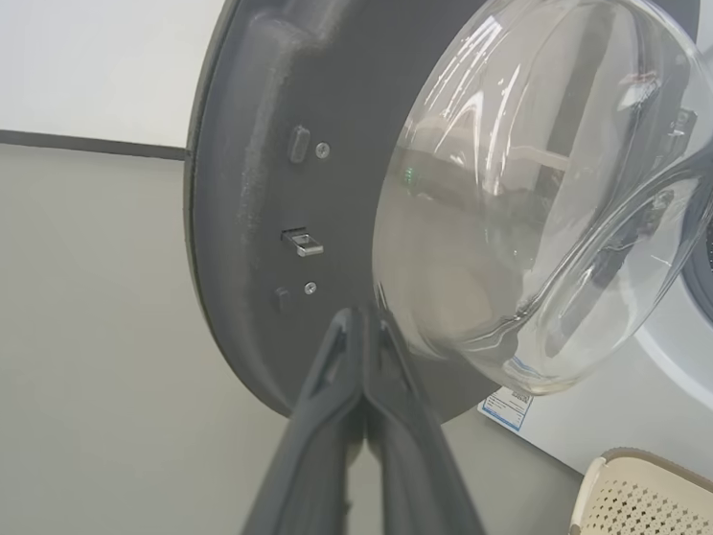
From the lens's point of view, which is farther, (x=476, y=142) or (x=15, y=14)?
(x=15, y=14)

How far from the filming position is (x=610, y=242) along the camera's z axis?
0.28 meters

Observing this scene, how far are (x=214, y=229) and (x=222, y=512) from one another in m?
0.47

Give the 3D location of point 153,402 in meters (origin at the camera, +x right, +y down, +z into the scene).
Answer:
(-0.287, 0.191, 0.687)

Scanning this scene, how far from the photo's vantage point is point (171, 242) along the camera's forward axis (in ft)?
3.45

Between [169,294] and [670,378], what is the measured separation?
0.81m

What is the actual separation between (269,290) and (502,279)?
128 mm

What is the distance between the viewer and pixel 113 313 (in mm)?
834

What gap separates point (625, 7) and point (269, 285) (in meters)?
0.24

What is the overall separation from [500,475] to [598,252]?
49.4cm

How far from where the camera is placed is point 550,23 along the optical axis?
0.736 feet

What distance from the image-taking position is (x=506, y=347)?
0.27 metres

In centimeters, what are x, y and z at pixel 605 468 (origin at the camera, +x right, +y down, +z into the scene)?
(29.2, 23.6, 54.8)

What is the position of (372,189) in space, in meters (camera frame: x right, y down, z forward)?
(0.009, -0.041, 0.247)

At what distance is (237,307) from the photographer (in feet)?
0.80

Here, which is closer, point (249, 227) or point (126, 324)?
point (249, 227)

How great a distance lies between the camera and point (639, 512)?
57.7 cm

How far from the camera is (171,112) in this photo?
1351mm

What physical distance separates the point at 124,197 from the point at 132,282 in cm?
37.4

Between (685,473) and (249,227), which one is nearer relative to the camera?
(249,227)

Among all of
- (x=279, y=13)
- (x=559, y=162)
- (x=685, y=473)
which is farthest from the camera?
(x=685, y=473)

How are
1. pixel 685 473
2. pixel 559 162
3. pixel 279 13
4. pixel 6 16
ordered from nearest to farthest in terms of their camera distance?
1. pixel 279 13
2. pixel 559 162
3. pixel 685 473
4. pixel 6 16

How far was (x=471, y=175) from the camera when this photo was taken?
0.795 feet
